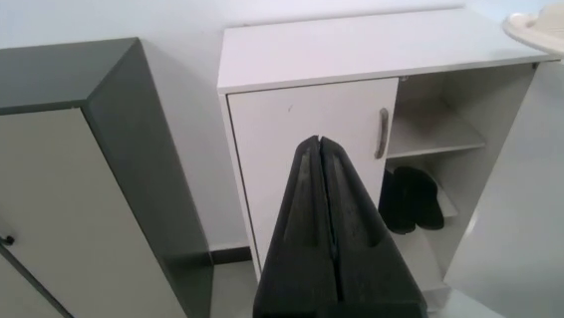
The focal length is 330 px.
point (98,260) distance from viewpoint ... 681 millimetres
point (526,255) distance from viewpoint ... 685 millimetres
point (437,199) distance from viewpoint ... 838 millimetres
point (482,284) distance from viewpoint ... 800 millimetres
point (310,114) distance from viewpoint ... 518 millimetres
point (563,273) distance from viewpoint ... 652 millimetres
